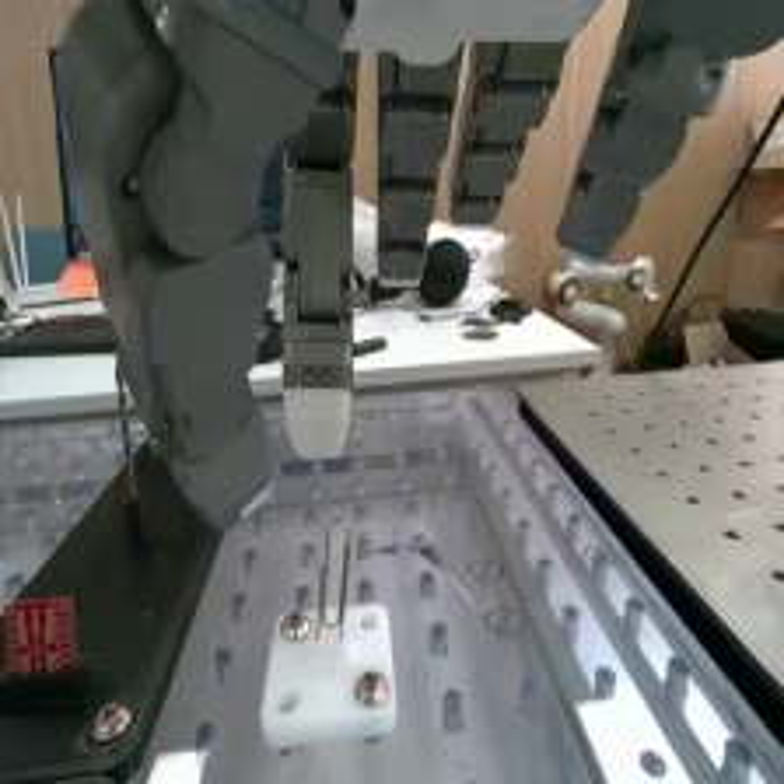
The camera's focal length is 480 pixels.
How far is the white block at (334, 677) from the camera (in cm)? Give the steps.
Real span ≈ 3.9 cm
Endpoints: (267, 677), (393, 677)
Span in the image = 393 - 267 = 126 px
Depth = focal length * real span / span in the image = 480 * 3.9 / 126 = 14.9 cm
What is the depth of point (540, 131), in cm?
243.1
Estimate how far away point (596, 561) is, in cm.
19.8
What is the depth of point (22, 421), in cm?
60.8
